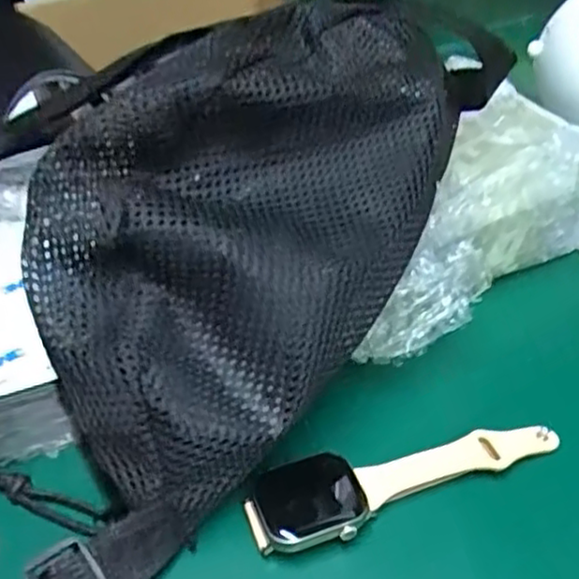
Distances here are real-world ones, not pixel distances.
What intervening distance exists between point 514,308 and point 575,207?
0.227 feet

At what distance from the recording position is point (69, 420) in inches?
11.89

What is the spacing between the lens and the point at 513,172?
0.351m

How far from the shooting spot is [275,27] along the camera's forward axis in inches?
12.61

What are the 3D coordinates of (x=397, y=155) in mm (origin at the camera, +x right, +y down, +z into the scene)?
(48, -59, 311)

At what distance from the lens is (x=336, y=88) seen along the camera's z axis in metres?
0.302

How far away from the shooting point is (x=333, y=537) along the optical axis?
0.253 m

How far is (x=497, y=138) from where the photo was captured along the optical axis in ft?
1.279

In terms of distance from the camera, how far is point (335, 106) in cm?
30.2

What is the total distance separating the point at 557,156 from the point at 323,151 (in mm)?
137

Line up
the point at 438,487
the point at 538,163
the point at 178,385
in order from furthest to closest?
the point at 538,163 → the point at 438,487 → the point at 178,385

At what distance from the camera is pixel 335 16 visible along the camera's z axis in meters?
0.330

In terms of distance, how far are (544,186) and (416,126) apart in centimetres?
9.3

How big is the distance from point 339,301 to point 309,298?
15mm

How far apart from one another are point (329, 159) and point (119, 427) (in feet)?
0.454

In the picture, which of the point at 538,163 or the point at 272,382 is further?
the point at 538,163

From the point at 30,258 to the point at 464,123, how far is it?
0.258 meters

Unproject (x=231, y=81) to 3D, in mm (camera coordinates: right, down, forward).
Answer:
(-22, -80, 284)

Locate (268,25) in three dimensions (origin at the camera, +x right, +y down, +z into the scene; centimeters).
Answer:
(-0.8, -11.4, 31.7)

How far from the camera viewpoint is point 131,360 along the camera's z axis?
24.1 cm

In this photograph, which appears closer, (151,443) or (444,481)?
(151,443)

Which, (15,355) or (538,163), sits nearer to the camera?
(15,355)

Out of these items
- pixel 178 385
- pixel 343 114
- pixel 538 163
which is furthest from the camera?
pixel 538 163
